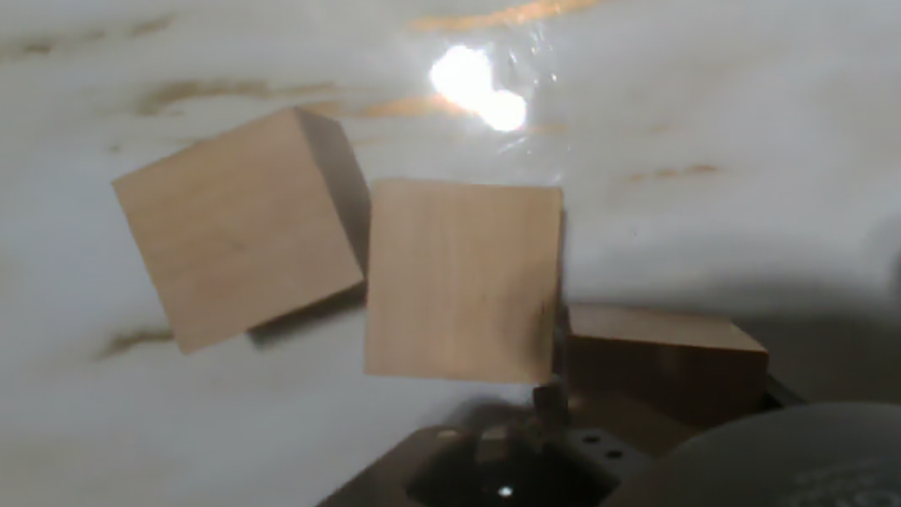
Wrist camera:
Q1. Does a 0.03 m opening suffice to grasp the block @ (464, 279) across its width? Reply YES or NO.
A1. NO

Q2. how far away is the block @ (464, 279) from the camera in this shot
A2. 0.192 m

